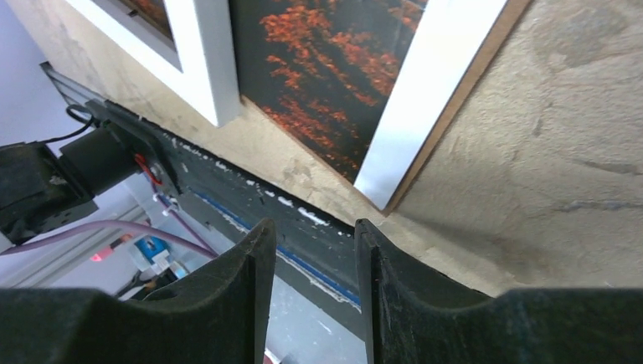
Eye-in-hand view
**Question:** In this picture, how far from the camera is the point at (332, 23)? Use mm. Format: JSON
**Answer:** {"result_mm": 113}

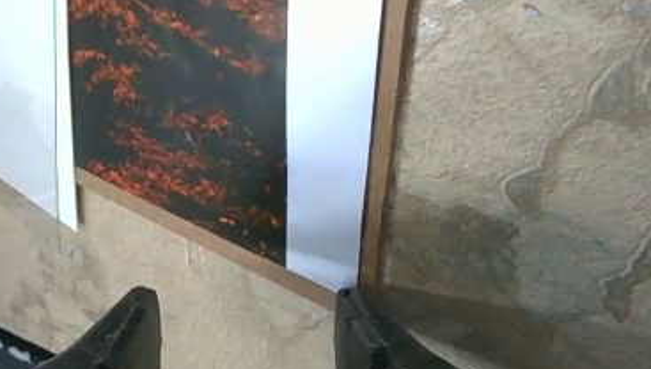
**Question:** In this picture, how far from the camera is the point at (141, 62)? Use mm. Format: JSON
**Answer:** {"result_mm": 150}

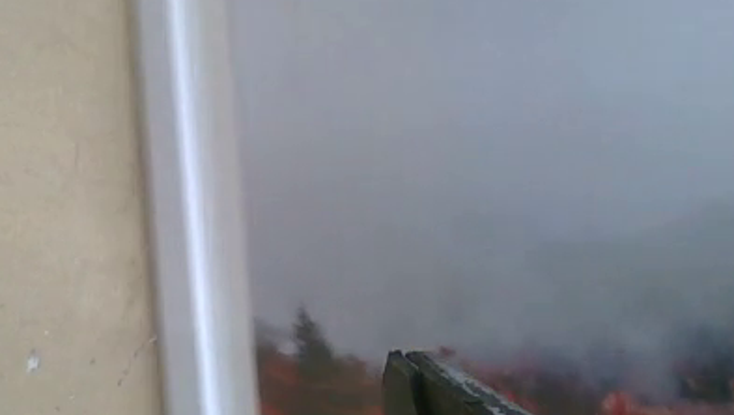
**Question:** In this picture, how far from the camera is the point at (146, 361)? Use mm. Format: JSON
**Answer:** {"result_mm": 326}

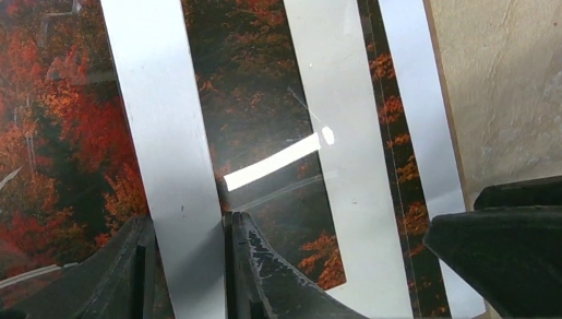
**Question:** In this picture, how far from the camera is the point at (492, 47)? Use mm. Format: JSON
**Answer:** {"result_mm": 186}

